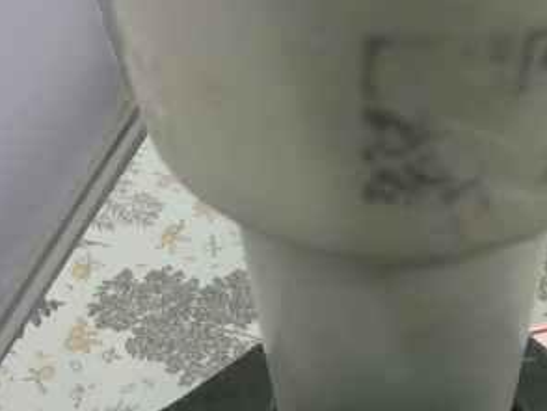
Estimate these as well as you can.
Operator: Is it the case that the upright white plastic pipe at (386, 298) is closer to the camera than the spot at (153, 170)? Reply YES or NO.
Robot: YES.
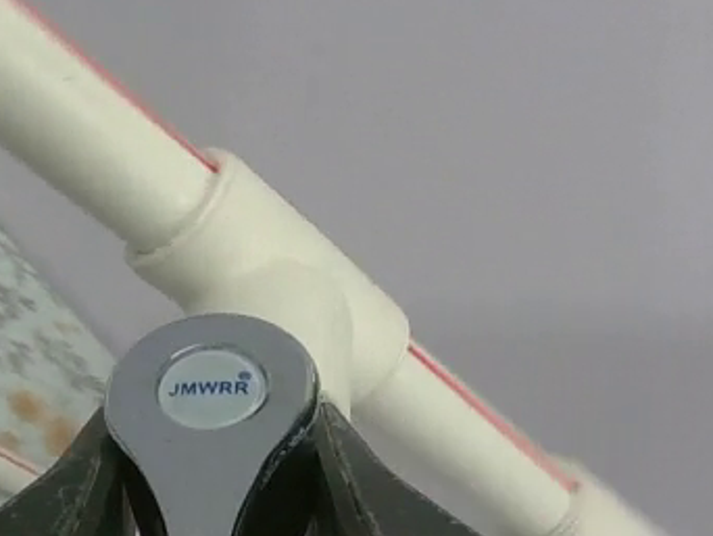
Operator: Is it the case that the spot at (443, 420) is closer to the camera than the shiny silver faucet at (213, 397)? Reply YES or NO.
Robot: NO.
